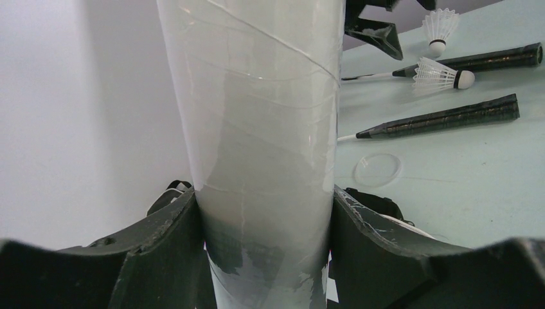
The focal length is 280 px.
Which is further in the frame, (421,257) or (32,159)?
(32,159)

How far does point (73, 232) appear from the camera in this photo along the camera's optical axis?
0.580 m

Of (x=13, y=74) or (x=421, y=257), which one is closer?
(x=421, y=257)

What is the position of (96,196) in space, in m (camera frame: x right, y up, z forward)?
(-0.397, -0.092, 0.611)

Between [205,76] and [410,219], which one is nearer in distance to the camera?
[205,76]

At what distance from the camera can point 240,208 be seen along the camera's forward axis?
98 mm

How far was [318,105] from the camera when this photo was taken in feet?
0.292

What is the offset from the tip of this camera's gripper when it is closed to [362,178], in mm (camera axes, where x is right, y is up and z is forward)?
(132, -17, 257)

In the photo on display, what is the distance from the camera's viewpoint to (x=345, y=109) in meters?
0.554

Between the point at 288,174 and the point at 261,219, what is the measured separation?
0.064ft

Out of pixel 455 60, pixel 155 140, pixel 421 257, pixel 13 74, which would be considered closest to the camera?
pixel 421 257

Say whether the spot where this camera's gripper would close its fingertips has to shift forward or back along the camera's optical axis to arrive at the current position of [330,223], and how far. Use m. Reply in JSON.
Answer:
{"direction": "back", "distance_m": 0.029}

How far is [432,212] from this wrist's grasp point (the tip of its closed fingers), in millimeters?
252

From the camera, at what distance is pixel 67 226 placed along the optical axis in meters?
0.573

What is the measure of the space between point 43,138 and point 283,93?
661mm

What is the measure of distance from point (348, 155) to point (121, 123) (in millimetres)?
526

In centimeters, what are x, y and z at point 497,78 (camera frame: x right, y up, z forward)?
(32.1, 11.1, 39.3)

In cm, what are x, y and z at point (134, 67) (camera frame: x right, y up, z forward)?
(-34.3, 21.3, 67.0)

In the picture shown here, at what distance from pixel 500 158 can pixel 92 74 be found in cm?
75.1

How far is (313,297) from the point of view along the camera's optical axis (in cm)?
12.2

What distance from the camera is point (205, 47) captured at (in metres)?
0.078

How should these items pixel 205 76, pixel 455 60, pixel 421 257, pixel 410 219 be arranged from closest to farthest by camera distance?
pixel 421 257
pixel 205 76
pixel 410 219
pixel 455 60

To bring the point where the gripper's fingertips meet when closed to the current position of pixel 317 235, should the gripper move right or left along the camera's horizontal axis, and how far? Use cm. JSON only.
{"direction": "right", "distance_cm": 2.0}

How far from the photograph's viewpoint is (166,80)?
72.6cm

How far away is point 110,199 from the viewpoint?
2.067ft

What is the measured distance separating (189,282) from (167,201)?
24.01 inches

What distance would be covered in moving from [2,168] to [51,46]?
0.257 meters
